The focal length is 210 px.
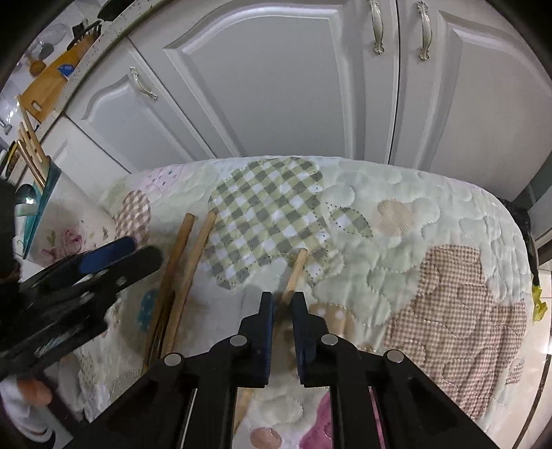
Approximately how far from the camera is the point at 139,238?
0.637 ft

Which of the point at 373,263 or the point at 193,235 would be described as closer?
the point at 373,263

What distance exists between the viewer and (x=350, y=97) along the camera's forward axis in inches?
11.52

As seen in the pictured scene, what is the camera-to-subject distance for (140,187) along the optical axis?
0.754 ft

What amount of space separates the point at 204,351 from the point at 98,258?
4.55 inches

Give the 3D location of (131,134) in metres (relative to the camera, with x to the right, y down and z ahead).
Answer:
(-0.440, -0.332, 0.459)

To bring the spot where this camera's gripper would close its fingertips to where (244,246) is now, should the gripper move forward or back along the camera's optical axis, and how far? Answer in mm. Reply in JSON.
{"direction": "forward", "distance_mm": 23}

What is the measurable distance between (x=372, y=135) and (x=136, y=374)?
523 mm

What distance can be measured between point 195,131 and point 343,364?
0.553 m

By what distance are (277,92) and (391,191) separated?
314mm

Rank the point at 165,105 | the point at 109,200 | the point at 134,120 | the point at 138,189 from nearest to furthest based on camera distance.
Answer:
the point at 138,189, the point at 109,200, the point at 165,105, the point at 134,120

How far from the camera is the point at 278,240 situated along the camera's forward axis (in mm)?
147

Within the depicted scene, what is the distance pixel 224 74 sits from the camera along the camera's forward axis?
287 millimetres

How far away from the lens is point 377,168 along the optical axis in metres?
0.143

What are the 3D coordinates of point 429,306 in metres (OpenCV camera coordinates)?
(0.092, 0.038, 0.102)

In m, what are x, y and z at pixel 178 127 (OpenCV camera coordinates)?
(-0.253, -0.297, 0.437)

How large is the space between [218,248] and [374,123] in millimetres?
374

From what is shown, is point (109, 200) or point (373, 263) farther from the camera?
point (109, 200)

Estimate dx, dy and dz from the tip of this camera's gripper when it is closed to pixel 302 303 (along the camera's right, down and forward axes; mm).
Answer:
(12, -6, -18)

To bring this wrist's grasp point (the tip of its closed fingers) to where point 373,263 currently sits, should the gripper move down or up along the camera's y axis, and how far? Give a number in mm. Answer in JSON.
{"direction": "up", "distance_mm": 25}

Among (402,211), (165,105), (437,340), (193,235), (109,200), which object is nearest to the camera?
(437,340)

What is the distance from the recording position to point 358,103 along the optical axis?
0.988 ft

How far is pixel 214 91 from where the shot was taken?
327mm

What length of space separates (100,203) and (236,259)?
311mm

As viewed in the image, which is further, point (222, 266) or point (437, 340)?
point (222, 266)

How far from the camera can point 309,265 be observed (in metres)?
0.134

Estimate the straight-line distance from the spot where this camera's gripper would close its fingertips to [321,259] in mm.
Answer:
38
